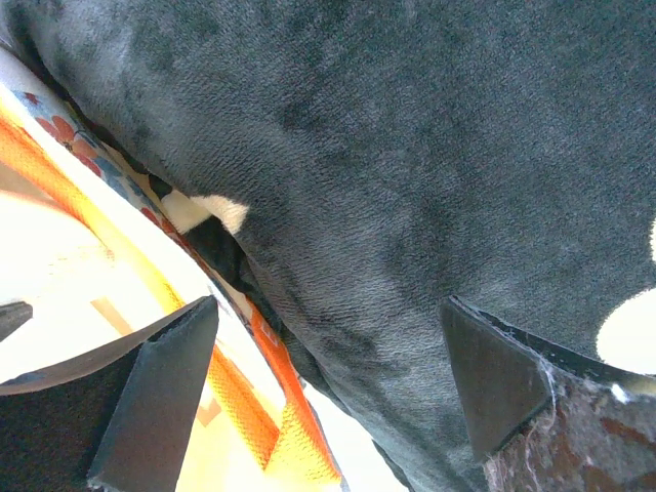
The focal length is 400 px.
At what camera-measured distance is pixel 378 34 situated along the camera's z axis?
14.3 centimetres

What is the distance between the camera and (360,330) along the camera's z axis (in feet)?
0.675

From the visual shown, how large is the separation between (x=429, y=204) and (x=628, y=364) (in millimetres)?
117

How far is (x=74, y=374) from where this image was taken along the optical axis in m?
0.081

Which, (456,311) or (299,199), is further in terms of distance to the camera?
(299,199)

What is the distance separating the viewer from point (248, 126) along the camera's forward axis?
0.167 meters

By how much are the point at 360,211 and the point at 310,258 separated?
39 millimetres

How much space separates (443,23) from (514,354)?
117 millimetres

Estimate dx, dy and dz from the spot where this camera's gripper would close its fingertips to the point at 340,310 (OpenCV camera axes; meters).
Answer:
(0.005, 0.012, 0.056)

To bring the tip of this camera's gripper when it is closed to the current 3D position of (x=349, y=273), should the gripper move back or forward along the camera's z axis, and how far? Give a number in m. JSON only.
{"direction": "forward", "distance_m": 0.039}

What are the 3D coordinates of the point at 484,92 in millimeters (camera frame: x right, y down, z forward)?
(56, -58, 147)

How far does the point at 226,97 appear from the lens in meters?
0.164

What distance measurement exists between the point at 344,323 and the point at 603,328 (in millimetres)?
117

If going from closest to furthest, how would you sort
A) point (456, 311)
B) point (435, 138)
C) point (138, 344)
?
point (138, 344) → point (456, 311) → point (435, 138)

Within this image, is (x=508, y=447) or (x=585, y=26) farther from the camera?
(x=585, y=26)

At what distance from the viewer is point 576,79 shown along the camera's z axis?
0.147 m

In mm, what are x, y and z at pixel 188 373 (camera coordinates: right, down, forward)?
(-44, 38, 124)

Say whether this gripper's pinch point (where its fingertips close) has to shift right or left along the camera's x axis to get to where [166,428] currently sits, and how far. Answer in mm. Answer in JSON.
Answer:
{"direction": "left", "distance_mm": 45}

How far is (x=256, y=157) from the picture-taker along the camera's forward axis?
17.4cm

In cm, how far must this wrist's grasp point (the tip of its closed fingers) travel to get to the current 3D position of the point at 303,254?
5.1

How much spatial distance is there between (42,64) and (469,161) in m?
0.243

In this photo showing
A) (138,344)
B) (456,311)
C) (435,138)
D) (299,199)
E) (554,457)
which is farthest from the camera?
(299,199)

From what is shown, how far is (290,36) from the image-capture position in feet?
0.485

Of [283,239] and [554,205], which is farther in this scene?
[283,239]

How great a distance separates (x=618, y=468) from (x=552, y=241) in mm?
123

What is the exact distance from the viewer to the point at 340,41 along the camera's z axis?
0.146 metres

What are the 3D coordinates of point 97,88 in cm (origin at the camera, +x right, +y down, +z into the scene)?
(-11.4, -7.9, 19.4)
